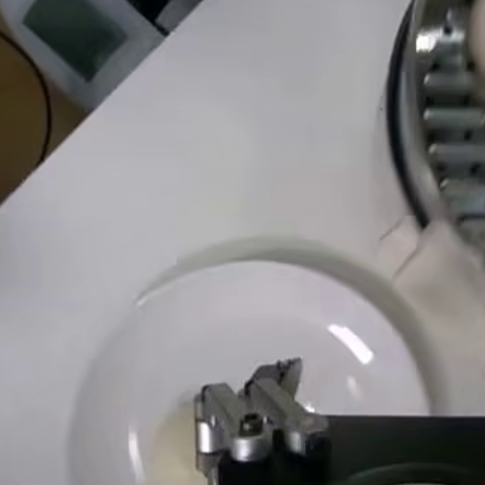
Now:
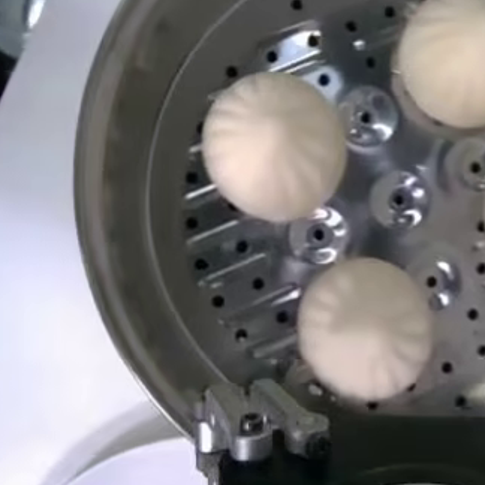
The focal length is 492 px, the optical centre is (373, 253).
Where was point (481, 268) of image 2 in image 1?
out of view
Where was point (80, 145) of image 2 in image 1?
out of view
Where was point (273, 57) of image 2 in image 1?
out of view
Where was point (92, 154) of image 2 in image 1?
out of view
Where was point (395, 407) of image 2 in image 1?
out of view
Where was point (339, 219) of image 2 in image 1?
out of view
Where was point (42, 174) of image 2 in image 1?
[267, 21]
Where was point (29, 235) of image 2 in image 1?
[237, 65]
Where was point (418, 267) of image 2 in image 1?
out of view
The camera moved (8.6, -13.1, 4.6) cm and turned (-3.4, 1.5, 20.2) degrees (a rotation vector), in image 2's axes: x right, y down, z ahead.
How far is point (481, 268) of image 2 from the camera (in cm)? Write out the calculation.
Same point in image 1: out of view, so can't triangulate
Estimated depth ≈ 30.1 cm
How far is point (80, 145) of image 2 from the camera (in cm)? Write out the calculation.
Same point in image 1: out of view, so can't triangulate
Estimated depth ≈ 19.9 cm
